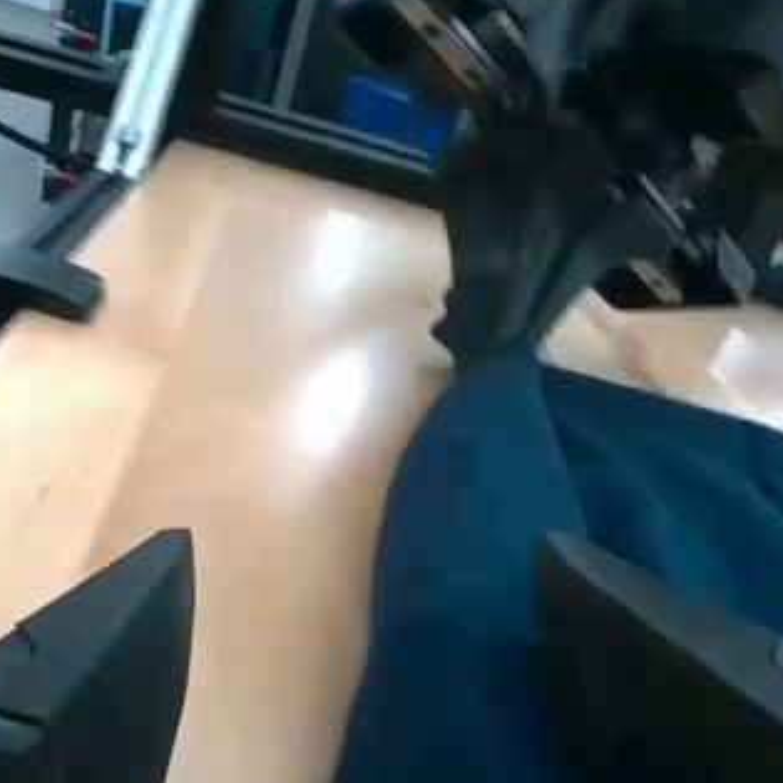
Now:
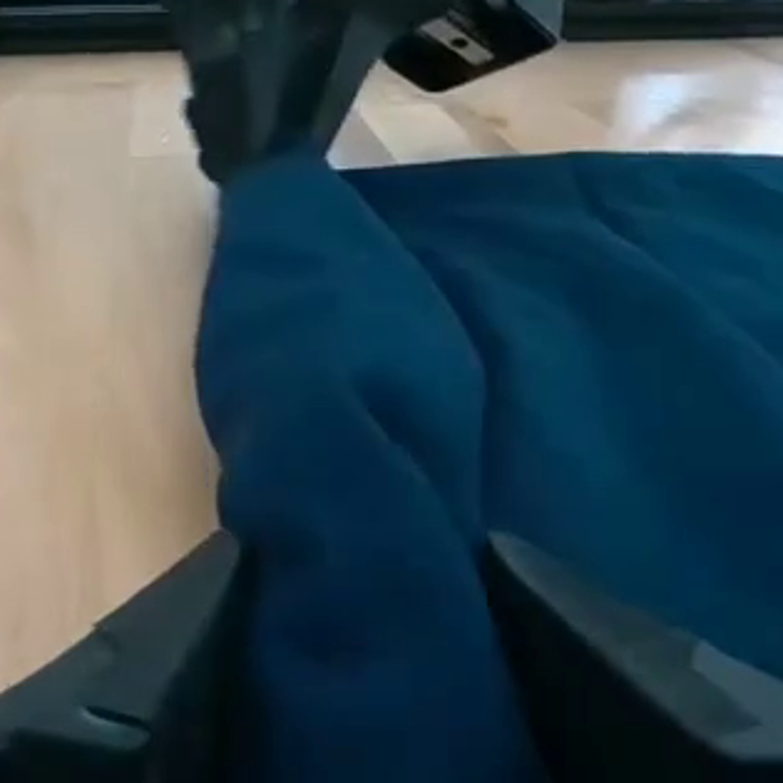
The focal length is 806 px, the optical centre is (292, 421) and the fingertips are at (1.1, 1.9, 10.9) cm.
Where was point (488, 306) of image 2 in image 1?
[651, 524]
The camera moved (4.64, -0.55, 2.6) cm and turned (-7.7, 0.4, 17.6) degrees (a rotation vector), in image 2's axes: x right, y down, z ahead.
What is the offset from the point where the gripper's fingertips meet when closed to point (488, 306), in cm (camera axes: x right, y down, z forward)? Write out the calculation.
In image 1: (651, 524)
Lens distortion: small
Without the rotation = (651, 524) rotated by (7.7, -0.4, -17.6) degrees = (643, 305)
Shift in x = 643 - 488 = 155 px
Pixels from centre = 643 - 292 = 351 px
Depth = (focal length · move right - pixels from centre · move ahead) / shift = (806 · 4.64 - 351 · 2.6) / 155 = (3739.84 - 912.6) / 155 = 2827.24 / 155 = 18.2 cm
Right of the camera = (x - centre x) · depth / focal length = (488 - 292) · 18.2 / 806 = 4.4 cm
Down from the camera = (y - centre y) · depth / focal length = (306 - 421) · 18.2 / 806 = -2.6 cm
Offset = (right, down, depth) - fingertips = (4.4, -2.6, 18.2) - (1.1, 1.9, 10.9) = (3.3, -4.5, 7.3) cm
Between the fingers? no
